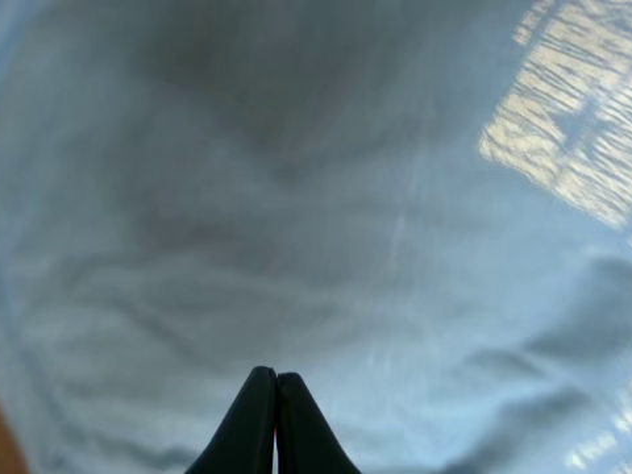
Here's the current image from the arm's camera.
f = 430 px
- I need to know if the spot at pixel (589, 365) is closer than 0.3 meters to the camera. Reply YES or NO.
- YES
- Report the point-to-point distance between the spot at pixel (582, 32) and the spot at pixel (394, 358). In metres, please. Round it. Reply in plain English.
- In the real scene, the spot at pixel (582, 32) and the spot at pixel (394, 358) are separated by 0.12 meters, point to point.
- Roughly how far is the spot at pixel (589, 365) from the spot at pixel (403, 52) in the actual scene in metres? Round it. Reply in plain English.
- The 3D distance between the spot at pixel (589, 365) and the spot at pixel (403, 52) comes to 0.13 meters.
- At what distance from the camera does the spot at pixel (403, 52) appear in metres? Round it. Reply in plain English.
- The spot at pixel (403, 52) is at a depth of 0.12 meters.
- Depth of the spot at pixel (191, 224) from the viewer in metres? Round it. Reply in plain English.
- The range from the camera to the spot at pixel (191, 224) is 0.14 meters.
- Could you estimate how far the spot at pixel (582, 32) is from the camera in metres? Round it. Reply in plain English.
- The spot at pixel (582, 32) has a depth from the camera of 0.12 meters.
